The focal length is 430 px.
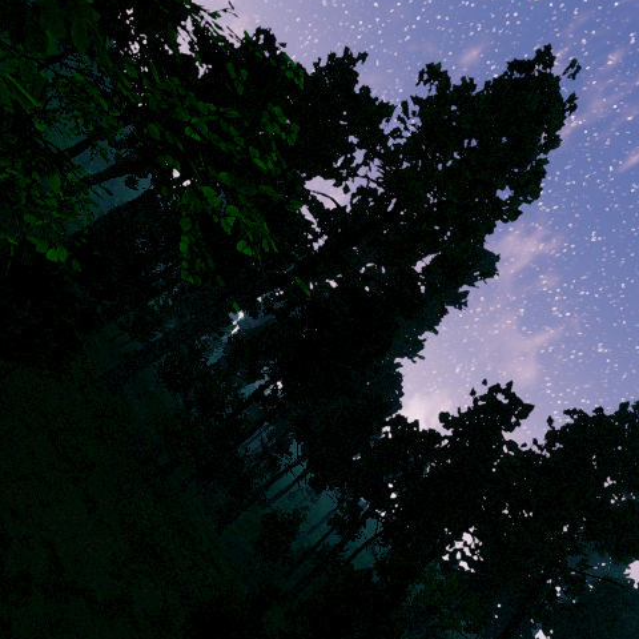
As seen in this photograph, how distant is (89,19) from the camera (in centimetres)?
292

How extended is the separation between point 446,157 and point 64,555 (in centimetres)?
3898

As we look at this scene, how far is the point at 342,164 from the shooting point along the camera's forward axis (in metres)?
35.2

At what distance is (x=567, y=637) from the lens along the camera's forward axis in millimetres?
66109

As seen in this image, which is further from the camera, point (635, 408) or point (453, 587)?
point (635, 408)

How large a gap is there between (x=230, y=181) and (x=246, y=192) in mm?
364

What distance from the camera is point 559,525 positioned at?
46259 mm

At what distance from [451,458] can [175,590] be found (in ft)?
110

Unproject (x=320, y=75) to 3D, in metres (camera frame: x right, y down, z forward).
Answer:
(-0.06, -25.22, 46.20)

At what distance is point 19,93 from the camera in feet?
7.95

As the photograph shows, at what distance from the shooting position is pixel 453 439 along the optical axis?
5189cm

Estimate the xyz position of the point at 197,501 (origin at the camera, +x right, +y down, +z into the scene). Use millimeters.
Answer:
(-13372, 19828, 44789)

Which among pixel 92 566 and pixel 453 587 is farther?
pixel 453 587

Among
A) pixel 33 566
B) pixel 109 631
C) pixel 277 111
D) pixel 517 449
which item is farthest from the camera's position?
pixel 517 449

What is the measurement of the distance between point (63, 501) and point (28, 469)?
2.20 metres

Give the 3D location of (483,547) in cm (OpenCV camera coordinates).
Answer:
(2054, 2870, 5212)

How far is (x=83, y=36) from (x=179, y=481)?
143 ft

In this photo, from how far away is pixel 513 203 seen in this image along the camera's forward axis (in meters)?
41.8

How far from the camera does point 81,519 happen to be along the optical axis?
1935cm

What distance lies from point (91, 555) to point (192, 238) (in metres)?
18.6

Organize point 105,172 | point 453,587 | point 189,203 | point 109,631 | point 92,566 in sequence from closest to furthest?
point 189,203
point 109,631
point 92,566
point 105,172
point 453,587

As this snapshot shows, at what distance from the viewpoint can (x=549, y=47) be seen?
4723 cm

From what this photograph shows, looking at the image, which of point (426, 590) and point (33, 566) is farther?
point (426, 590)
